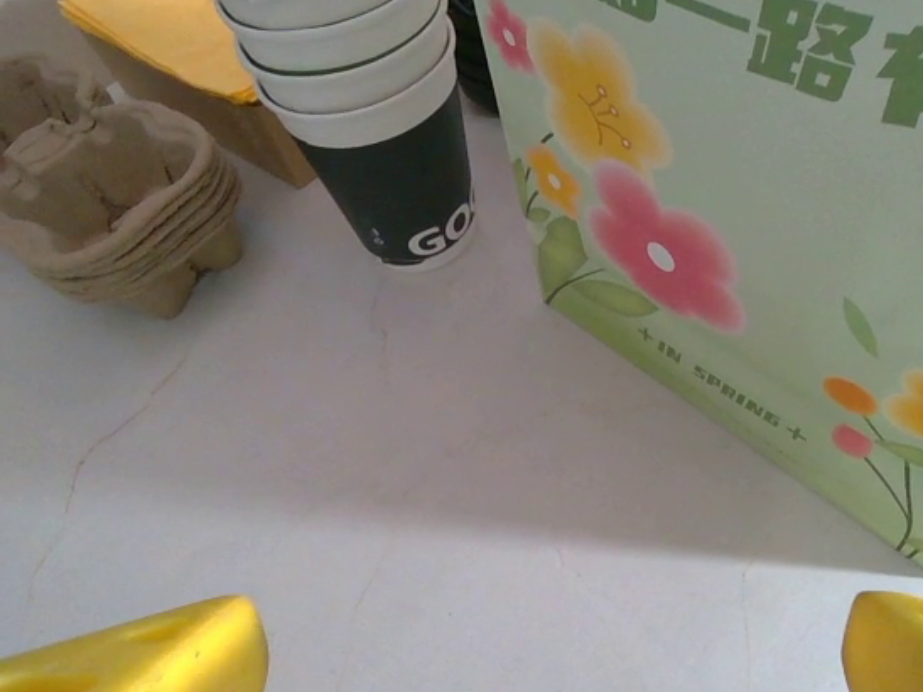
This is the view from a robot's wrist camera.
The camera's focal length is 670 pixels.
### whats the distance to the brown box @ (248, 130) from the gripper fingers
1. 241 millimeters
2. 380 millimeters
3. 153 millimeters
2. 380 millimeters

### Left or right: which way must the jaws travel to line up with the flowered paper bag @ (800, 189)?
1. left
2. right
2. right

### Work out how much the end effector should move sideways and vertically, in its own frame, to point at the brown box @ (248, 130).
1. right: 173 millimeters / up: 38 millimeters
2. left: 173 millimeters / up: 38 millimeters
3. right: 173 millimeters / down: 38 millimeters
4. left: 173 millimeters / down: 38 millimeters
2. left: 173 millimeters / up: 38 millimeters

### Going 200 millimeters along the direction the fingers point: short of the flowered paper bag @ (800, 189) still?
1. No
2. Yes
1. No

